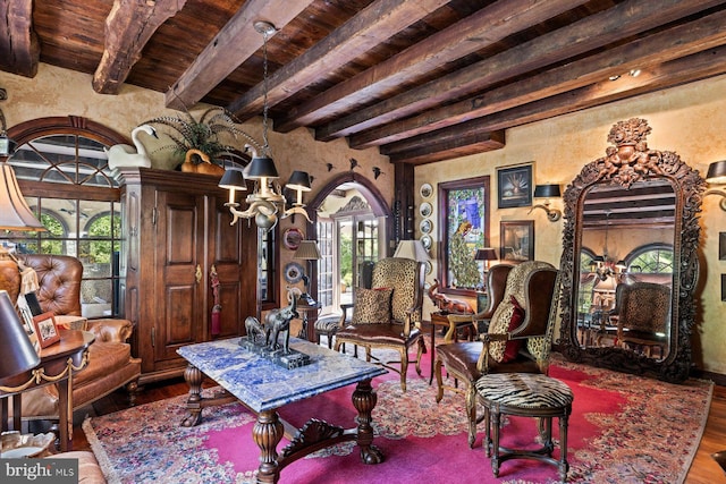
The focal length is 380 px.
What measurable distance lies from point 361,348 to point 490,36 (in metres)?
3.82

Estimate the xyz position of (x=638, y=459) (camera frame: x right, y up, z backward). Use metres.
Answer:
(1.71, -1.36, -2.36)

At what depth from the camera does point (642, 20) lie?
2.38m

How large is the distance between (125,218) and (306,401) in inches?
93.9

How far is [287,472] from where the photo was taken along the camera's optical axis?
2229mm

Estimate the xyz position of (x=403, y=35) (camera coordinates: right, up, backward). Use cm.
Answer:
(31, 160, -295)

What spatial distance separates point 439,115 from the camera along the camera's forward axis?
4.35m

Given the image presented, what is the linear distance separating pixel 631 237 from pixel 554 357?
64.4 inches

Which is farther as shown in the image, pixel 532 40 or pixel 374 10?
pixel 532 40

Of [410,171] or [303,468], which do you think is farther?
[410,171]

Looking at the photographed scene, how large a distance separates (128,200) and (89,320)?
45.5 inches

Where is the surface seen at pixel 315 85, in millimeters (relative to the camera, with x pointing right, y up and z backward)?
(-488, 1623, -3934)

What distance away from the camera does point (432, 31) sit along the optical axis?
9.41 ft

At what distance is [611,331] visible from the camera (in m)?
4.21

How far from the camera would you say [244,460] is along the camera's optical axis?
7.65 feet

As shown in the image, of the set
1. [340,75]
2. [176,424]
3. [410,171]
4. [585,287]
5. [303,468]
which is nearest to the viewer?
[303,468]

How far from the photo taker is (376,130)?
518 centimetres

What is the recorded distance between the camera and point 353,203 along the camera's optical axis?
7461 mm

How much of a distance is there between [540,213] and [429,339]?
7.65 feet

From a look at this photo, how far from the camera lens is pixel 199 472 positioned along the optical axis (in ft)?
7.23

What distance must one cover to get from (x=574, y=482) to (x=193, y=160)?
406cm

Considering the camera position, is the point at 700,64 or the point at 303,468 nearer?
the point at 303,468

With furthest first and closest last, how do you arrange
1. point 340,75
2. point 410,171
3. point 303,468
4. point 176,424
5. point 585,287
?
point 410,171 → point 585,287 → point 340,75 → point 176,424 → point 303,468
